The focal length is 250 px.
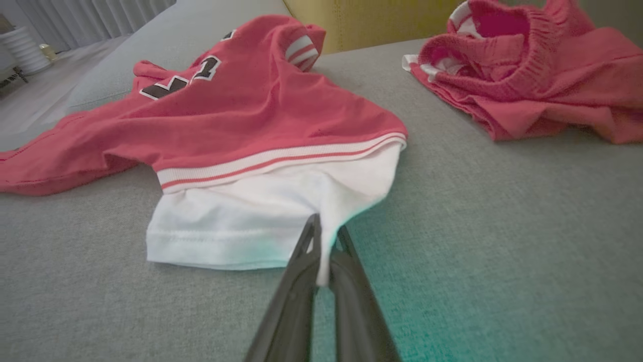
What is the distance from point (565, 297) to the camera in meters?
0.11

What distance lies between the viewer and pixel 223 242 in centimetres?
12.8

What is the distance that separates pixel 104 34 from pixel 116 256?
410.5cm

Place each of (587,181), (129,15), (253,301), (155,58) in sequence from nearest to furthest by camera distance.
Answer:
(253,301)
(587,181)
(155,58)
(129,15)

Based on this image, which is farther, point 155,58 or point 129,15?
point 129,15

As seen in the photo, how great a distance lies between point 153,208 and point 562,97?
279 millimetres

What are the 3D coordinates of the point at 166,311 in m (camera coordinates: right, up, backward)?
(-0.078, -0.055, -0.122)

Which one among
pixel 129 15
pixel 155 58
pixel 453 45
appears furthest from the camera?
pixel 129 15

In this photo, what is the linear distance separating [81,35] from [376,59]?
415.4 centimetres

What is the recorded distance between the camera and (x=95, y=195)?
0.18 metres

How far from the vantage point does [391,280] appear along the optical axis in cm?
12.1

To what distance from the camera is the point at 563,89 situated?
0.15 meters

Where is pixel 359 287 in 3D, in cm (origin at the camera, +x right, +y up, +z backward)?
(1.0, -2.3, -6.7)

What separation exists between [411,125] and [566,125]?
11.2 centimetres

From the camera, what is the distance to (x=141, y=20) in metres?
2.77

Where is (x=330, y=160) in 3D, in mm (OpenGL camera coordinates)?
(6, 26, -161)

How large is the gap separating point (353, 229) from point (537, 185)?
115 millimetres

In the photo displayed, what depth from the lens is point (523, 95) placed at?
15.7cm

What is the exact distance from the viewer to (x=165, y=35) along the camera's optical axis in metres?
0.60

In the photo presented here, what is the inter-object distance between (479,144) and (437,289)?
0.367 ft

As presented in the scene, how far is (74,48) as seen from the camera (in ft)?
9.11

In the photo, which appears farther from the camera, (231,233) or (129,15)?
(129,15)
